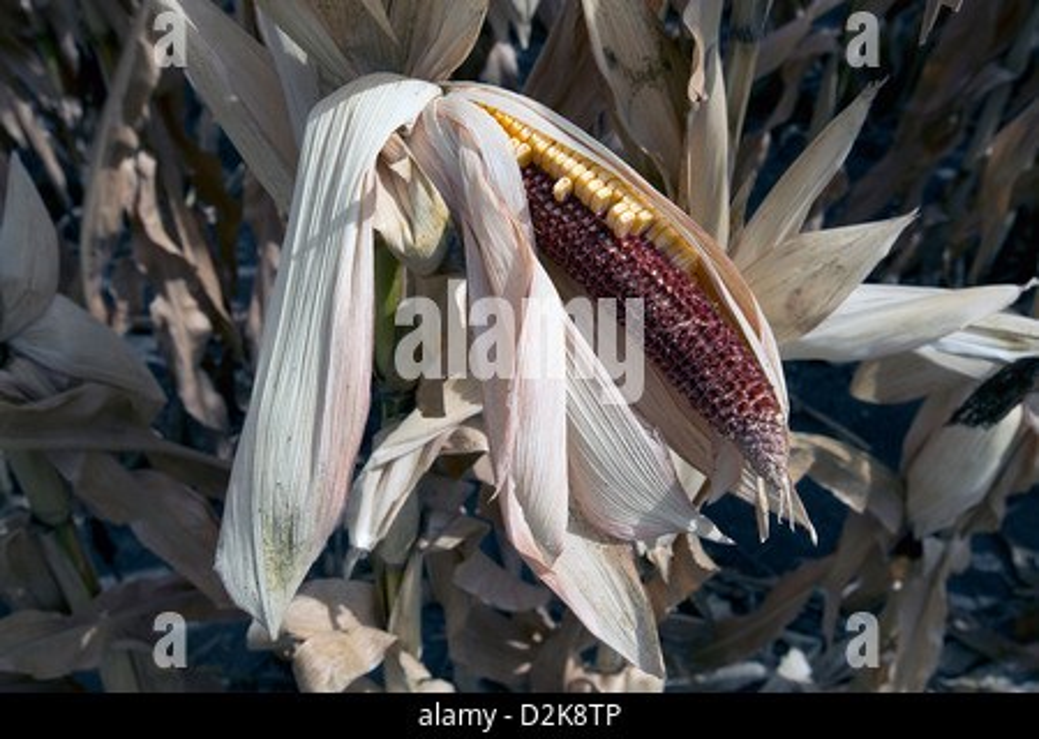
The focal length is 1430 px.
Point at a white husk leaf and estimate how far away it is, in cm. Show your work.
Position in the image: (310, 356)
Edges: (259, 620), (370, 79)
Size in the image = √((370 - 259)² + (620 - 79)²) = 552 px
Real size ≈ 20.1 cm
Distance from the camera = focal length · real size / size in the image = 1430 · 20.1 / 552 = 52.1 cm
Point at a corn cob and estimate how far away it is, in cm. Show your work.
Position in the image: (663, 287)
Edges: (497, 112), (783, 486)
Size in the image = √((783 - 497)² + (486 - 112)²) = 471 px
Real size ≈ 17.8 cm
Distance from the camera = focal length · real size / size in the image = 1430 · 17.8 / 471 = 54.0 cm
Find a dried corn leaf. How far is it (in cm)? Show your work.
Position in the image: (802, 185)
Edges: (739, 264), (876, 86)
Size in the image = √((876 - 739)² + (264 - 86)²) = 225 px
Real size ≈ 9.4 cm
Distance from the camera = focal length · real size / size in the image = 1430 · 9.4 / 225 = 59.7 cm
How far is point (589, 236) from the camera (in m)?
0.542
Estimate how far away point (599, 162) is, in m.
0.546
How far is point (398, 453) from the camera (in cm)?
58.0
